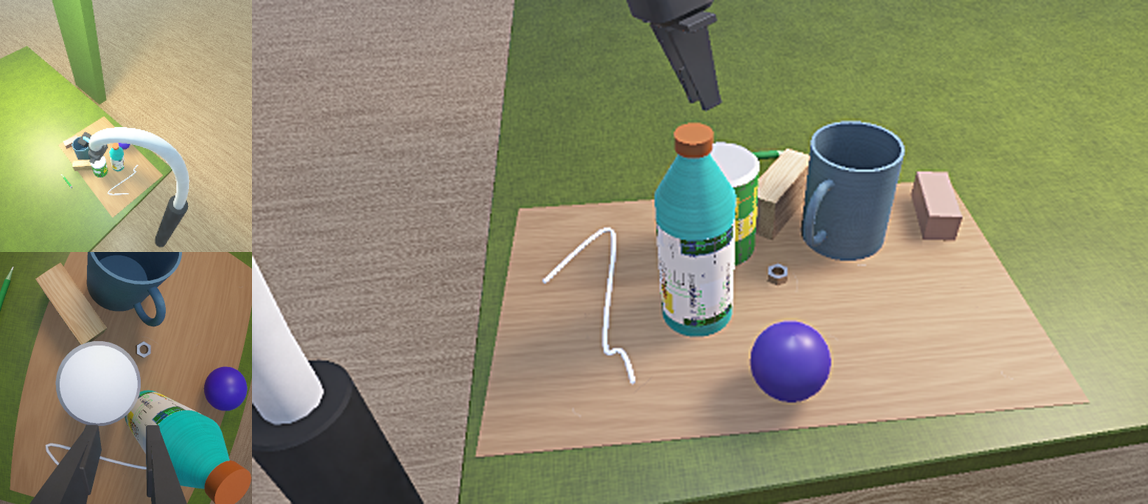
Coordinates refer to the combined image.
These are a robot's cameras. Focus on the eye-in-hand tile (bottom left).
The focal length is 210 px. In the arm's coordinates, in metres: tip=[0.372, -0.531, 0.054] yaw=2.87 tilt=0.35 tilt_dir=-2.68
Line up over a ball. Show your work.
Ball: pixel (225, 388)
Where the gripper would land: (108, 407)
Gap right in the picture ≈ 0.160 m
Gap up in the picture ≈ 0.000 m
Picture right, in the arm's axes = (cos(yaw), sin(yaw)) = (cos(2.87), sin(2.87)) = (-0.963, 0.268)
Picture up, in the arm's axes = (-sin(yaw), cos(yaw)) = (-0.268, -0.963)
Move = gap right × picture right + gap up × picture up = 0.160 × (-0.963, 0.268) + 0.000 × (-0.268, -0.963) = (-0.154, 0.043) m
New position = tip + move = (0.372, -0.531) + (-0.154, 0.043) = (0.218, -0.488) m
Length of the move = √((-0.154)² + 0.043²) = 0.160 m
Already lined up (within 0.02 m)? 0.160 ≥ 0.02, so no
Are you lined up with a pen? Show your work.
Pen: pixel (0, 301)
Where the gripper would land: (108, 407)
Gap right in the picture ≈ -0.140 m
Gap up in the picture ≈ 0.127 m
Picture right, in the arm's axes = (cos(yaw), sin(yaw)) = (cos(2.87), sin(2.87)) = (-0.963, 0.268)
Picture up, in the arm's axes = (-sin(yaw), cos(yaw)) = (-0.268, -0.963)
Move = gap right × picture right + gap up × picture up = -0.140 × (-0.963, 0.268) + 0.127 × (-0.268, -0.963) = (0.101, -0.160) m
New position = tip + move = (0.372, -0.531) + (0.101, -0.160) = (0.473, -0.691) m
Length of the move = √(0.101² + (-0.160)²) = 0.189 m
Lined up (within 0.02 m)? 0.189 ≥ 0.02, so no
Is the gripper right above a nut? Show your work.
Nut: pixel (147, 348)
Where the gripper would land: (108, 407)
Gap right in the picture ≈ 0.066 m
Gap up in the picture ≈ 0.054 m
Picture right, in the arm's axes = (cos(yaw), sin(yaw)) = (cos(2.87), sin(2.87)) = (-0.963, 0.268)
Picture up, in the arm's axes = (-sin(yaw), cos(yaw)) = (-0.268, -0.963)
Move = gap right × picture right + gap up × picture up = 0.066 × (-0.963, 0.268) + 0.054 × (-0.268, -0.963) = (-0.078, -0.034) m
New position = tip + move = (0.372, -0.531) + (-0.078, -0.034) = (0.294, -0.565) m
Length of the move = √((-0.078)² + (-0.034)²) = 0.085 m
Lined up (within 0.02 m)? 0.085 ≥ 0.02, so no
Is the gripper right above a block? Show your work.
Block: pixel (71, 304)
Where the gripper would land: (108, 407)
Gap right in the picture ≈ -0.034 m
Gap up in the picture ≈ 0.103 m
Picture right, in the arm's axes = (cos(yaw), sin(yaw)) = (cos(2.87), sin(2.87)) = (-0.963, 0.268)
Picture up, in the arm's axes = (-sin(yaw), cos(yaw)) = (-0.268, -0.963)
Move = gap right × picture right + gap up × picture up = -0.034 × (-0.963, 0.268) + 0.103 × (-0.268, -0.963) = (0.005, -0.108) m
New position = tip + move = (0.372, -0.531) + (0.005, -0.108) = (0.377, -0.639) m
Length of the move = √(0.005² + (-0.108)²) = 0.108 m
Lined up (within 0.02 m)? 0.108 ≥ 0.02, so no
